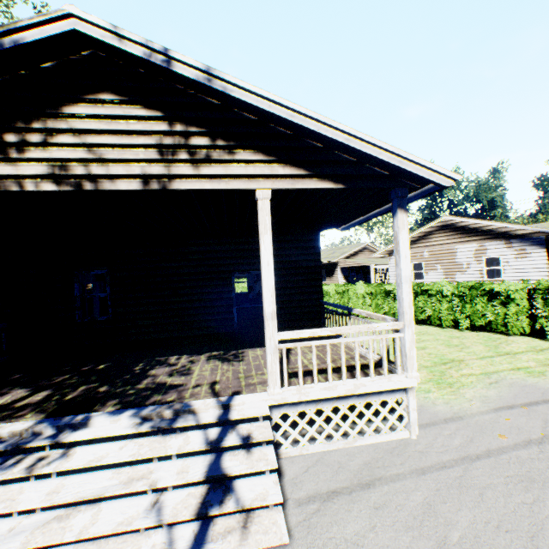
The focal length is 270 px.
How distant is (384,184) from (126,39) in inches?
176

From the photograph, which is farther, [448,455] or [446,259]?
[446,259]

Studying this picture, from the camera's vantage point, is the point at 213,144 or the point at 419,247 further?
the point at 419,247

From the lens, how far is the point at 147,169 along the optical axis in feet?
14.1

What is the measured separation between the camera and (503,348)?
9.78 m

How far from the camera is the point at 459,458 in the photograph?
4.34m

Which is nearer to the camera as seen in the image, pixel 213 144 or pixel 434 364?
pixel 213 144

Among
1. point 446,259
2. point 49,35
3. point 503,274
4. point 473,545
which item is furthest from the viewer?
point 446,259

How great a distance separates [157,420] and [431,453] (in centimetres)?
441

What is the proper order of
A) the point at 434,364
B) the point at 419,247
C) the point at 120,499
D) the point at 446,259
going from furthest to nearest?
the point at 419,247
the point at 446,259
the point at 434,364
the point at 120,499

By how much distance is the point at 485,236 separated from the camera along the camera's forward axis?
1838cm

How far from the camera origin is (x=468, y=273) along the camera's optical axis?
63.3 feet

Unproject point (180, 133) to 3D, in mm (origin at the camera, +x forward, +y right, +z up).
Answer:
(4391, -1502, 2257)

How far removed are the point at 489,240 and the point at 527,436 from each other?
17418 mm

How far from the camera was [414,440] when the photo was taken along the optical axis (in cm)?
486

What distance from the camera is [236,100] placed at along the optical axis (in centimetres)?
409

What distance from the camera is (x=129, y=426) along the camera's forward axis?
3.98 metres

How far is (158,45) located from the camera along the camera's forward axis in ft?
12.4

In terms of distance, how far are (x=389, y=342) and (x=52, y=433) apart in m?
11.0

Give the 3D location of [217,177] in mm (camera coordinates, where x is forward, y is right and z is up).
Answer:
(4465, -928, 1584)

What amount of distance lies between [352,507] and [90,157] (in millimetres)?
6159

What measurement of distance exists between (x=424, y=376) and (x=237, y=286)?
2067 centimetres

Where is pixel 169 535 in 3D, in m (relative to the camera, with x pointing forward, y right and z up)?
(3.10, -1.19, -2.95)
